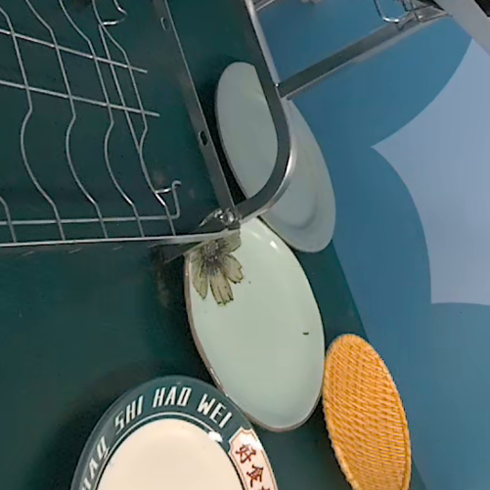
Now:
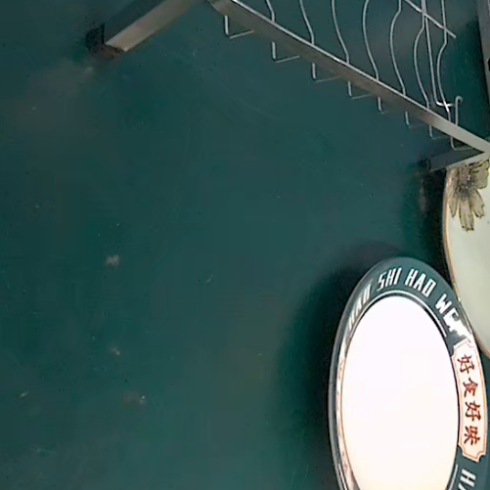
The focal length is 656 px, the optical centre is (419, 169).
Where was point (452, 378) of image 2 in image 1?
[233, 473]
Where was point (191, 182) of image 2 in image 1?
out of view
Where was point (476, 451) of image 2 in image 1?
out of view
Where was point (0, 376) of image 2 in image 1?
out of view
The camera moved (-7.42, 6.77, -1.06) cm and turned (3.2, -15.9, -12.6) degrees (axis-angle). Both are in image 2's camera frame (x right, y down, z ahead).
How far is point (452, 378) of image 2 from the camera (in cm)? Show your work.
In image 1: (233, 473)
Lens distortion: small, but non-square pixels can throw off triangulation
Depth by eye: about 52.5 cm
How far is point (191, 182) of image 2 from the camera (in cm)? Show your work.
In image 1: out of view, so can't triangulate
Depth by eye: about 35.2 cm
